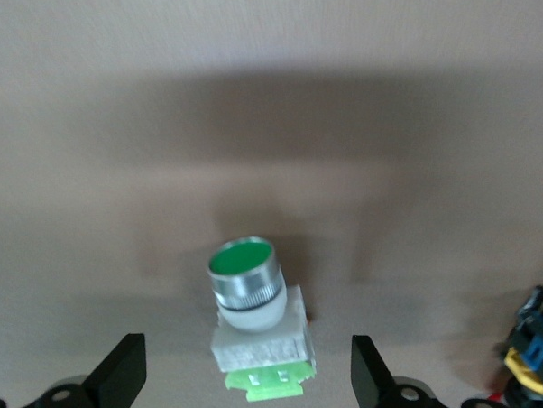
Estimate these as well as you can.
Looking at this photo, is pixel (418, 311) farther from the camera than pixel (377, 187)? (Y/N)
Y
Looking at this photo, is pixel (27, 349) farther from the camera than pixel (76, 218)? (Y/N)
Y
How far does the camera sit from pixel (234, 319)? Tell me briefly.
The image puts pixel (234, 319) at a depth of 13.8 centimetres.
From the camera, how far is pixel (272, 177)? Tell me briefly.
The range from the camera to pixel (272, 177) is 13.6 centimetres.
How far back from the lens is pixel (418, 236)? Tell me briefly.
Looking through the camera, pixel (418, 236) is about 14.7 centimetres away.
